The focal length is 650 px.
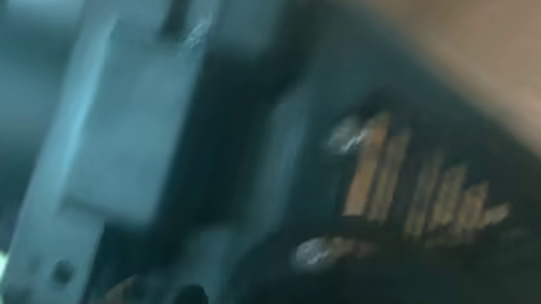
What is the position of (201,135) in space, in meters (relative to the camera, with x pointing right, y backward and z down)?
(-0.010, -0.096, -0.003)

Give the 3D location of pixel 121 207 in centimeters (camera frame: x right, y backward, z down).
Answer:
(-2.1, -9.2, 0.8)

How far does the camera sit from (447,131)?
115mm

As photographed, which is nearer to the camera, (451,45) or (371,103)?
(371,103)

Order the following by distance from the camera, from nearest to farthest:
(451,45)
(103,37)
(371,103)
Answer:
(103,37) → (371,103) → (451,45)

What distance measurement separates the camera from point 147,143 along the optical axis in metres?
0.091

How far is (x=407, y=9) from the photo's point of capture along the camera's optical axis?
0.830 metres

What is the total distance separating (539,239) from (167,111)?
7.2 cm

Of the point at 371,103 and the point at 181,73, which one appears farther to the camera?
the point at 371,103

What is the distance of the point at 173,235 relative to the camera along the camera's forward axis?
0.101m

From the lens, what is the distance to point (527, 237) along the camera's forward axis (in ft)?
0.395

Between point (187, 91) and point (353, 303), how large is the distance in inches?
1.94

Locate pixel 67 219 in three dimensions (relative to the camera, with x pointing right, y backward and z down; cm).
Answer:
(-2.9, -9.2, 0.9)

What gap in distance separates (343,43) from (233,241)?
0.038 m

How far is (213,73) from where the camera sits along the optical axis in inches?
3.58

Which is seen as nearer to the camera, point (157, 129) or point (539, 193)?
point (157, 129)

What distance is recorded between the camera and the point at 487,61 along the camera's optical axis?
2.024 ft

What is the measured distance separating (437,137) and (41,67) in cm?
7.0

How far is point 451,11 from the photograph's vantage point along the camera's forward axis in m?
0.739

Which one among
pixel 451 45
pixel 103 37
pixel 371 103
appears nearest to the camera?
pixel 103 37

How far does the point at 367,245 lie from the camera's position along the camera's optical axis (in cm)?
11.5

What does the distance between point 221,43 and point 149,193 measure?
2.4cm
